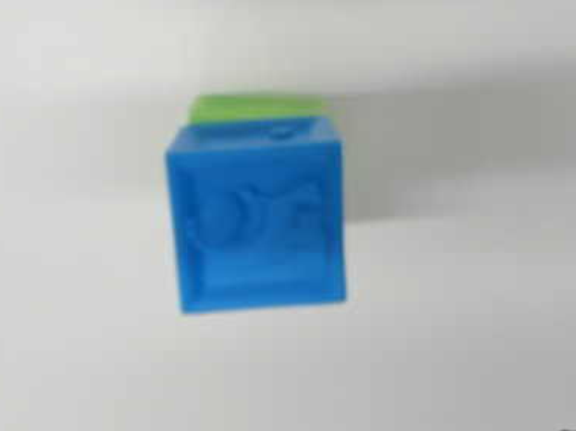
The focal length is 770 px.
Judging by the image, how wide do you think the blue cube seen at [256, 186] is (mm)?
52 millimetres
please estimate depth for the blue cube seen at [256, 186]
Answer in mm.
237 millimetres
